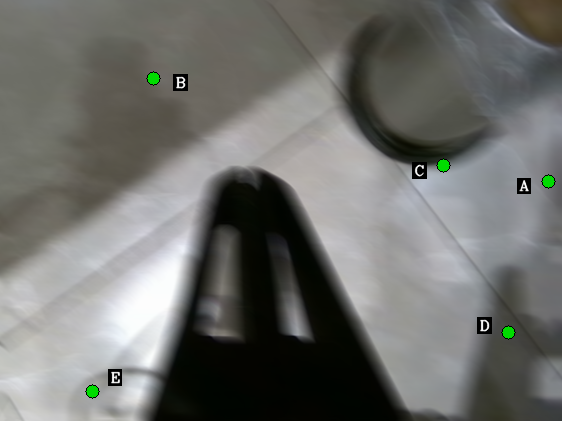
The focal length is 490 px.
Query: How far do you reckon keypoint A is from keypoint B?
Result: 569 mm
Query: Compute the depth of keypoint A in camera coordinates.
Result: 739 mm
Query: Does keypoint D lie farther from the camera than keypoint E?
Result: yes
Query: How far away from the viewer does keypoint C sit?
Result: 724 mm
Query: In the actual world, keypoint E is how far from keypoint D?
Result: 547 mm
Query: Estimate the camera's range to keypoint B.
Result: 686 mm
